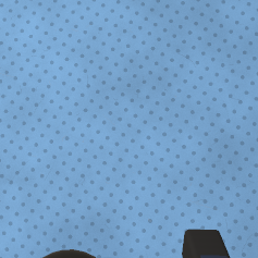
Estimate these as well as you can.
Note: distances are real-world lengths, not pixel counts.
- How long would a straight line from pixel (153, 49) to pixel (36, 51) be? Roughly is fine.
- 90 mm.
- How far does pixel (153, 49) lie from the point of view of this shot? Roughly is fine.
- 326 mm.
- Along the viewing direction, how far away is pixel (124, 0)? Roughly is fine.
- 329 mm.
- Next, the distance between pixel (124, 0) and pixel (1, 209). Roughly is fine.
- 186 mm.
